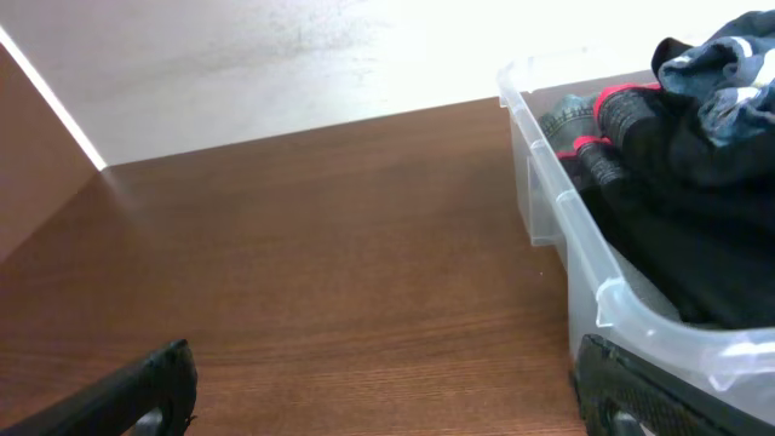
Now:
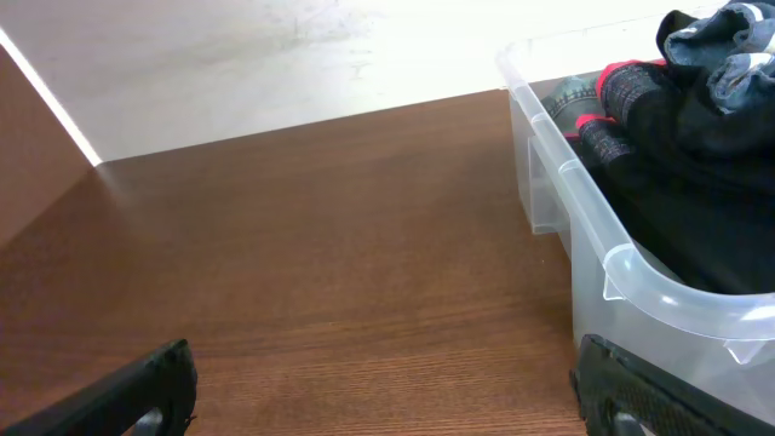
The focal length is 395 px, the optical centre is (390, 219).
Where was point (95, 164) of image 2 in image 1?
[100, 168]
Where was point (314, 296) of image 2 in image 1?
[320, 305]
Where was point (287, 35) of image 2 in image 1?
[291, 43]
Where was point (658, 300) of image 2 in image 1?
[644, 333]
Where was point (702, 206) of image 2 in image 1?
[692, 232]
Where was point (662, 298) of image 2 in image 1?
[649, 331]
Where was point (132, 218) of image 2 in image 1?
[139, 224]
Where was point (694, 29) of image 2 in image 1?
[687, 58]
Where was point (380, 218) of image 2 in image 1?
[384, 228]
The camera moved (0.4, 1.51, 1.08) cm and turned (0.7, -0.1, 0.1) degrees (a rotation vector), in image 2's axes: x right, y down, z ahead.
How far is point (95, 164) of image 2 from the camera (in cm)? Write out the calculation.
In image 1: (100, 168)
Lens distortion: small
Without the rotation = (100, 168) rotated by (-0.7, 0.1, -0.1) degrees = (101, 173)
Parallax in y = 173 - 164 = 9 px, too small to triangulate
Depth ~ 67.4 cm
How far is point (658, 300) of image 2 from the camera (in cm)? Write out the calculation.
In image 1: (644, 333)
Lens distortion: small
Without the rotation = (644, 333) rotated by (-0.7, 0.1, -0.1) degrees = (646, 338)
Parallax in y = 338 - 300 = 38 px
Pixels from centre = 338 - 219 = 119 px
Depth = (focal length * move down - pixels from centre * move ahead) / parallax = (395 * 1.51 - 119 * 1.08) / 38 = (596.45 - 128.52) / 38 = 467.93 / 38 = 12.3 cm
